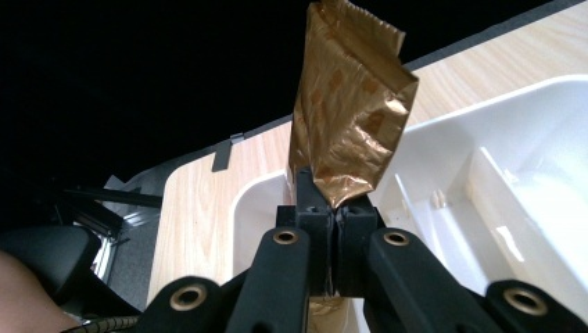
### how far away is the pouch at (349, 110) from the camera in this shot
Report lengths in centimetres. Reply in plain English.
8.0 cm from the camera.

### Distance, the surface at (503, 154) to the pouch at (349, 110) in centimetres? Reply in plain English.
Roughly 19.2 cm in a straight line.

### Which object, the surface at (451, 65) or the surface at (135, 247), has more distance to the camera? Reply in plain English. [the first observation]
The surface at (135, 247), it's more distant.

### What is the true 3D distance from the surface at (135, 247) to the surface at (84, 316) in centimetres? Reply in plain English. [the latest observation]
Roughly 97.5 cm.

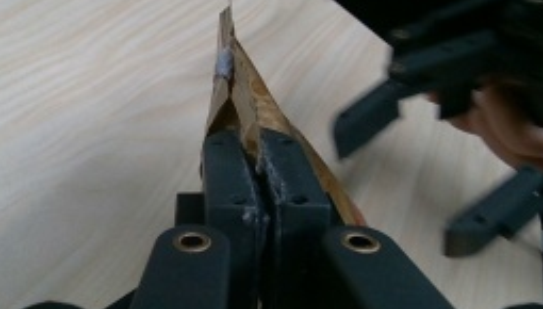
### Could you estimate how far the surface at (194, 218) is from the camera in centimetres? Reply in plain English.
It's 8.9 cm away.

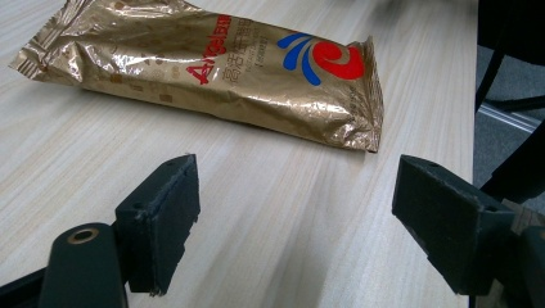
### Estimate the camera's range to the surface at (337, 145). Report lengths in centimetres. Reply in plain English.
16.4 cm or so.

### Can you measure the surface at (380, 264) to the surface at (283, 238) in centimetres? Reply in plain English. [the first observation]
The distance is about 2.3 cm.

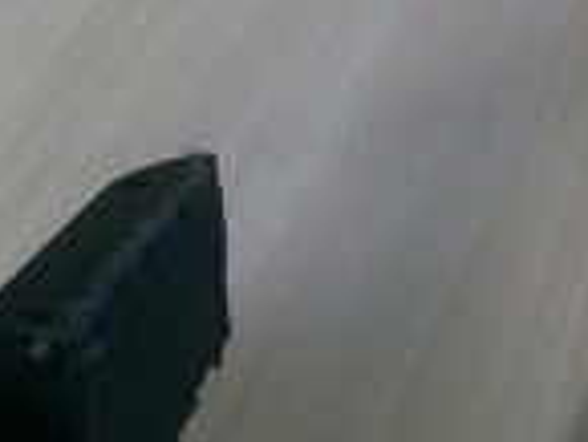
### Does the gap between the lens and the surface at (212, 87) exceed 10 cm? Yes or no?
Yes.

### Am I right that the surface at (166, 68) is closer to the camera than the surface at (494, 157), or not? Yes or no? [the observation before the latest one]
Yes.

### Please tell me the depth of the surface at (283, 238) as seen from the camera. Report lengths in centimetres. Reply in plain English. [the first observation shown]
Approximately 7.2 cm.

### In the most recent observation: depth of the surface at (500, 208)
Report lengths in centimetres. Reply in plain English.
Estimated at 15.0 cm.

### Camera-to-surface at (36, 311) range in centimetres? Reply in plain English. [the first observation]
24.8 cm from the camera.

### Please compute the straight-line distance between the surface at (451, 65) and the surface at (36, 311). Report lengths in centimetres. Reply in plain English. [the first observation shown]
Roughly 46.8 cm.

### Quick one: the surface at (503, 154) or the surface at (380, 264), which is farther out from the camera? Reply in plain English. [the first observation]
The surface at (503, 154) is more distant.

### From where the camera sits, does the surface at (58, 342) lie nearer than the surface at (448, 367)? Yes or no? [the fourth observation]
Yes.

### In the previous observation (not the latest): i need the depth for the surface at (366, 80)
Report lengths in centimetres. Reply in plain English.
It's 17.5 cm away.

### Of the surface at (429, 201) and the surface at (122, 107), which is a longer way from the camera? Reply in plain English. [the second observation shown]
The surface at (429, 201), it's more distant.

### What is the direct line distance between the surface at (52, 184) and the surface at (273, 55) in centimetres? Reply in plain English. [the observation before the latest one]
roughly 13.3 cm

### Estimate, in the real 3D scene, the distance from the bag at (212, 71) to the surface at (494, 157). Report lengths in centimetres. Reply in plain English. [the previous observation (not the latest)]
Roughly 126.9 cm.

